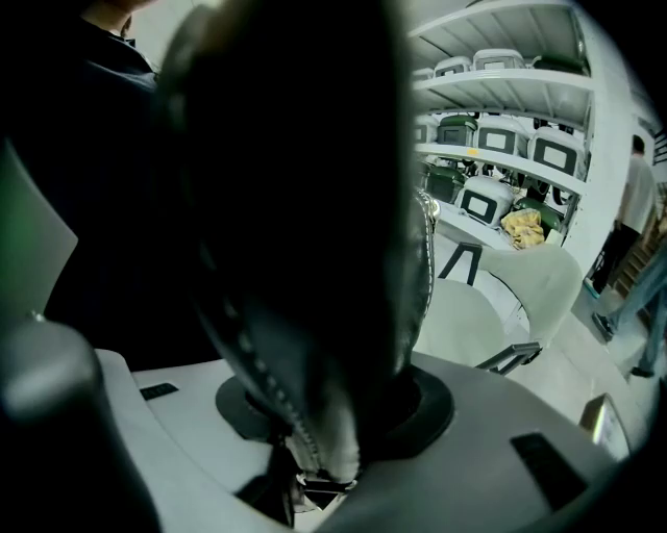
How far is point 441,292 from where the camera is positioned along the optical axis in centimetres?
61.1

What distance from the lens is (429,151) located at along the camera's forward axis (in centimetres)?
76.8

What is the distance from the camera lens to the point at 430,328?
484 mm

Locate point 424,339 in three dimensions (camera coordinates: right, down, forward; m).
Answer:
(0.304, 0.246, 0.457)

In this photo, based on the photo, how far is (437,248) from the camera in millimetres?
1341

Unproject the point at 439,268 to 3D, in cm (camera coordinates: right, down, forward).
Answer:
(85.3, 1.3, 113.6)

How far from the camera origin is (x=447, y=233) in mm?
1471

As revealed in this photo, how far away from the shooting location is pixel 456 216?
832 millimetres

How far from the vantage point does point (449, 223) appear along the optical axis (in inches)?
33.36

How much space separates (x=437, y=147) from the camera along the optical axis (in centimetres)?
71.1

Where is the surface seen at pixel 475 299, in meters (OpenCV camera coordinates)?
(0.638, 0.148, 0.560)

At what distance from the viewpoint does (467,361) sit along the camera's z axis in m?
0.363
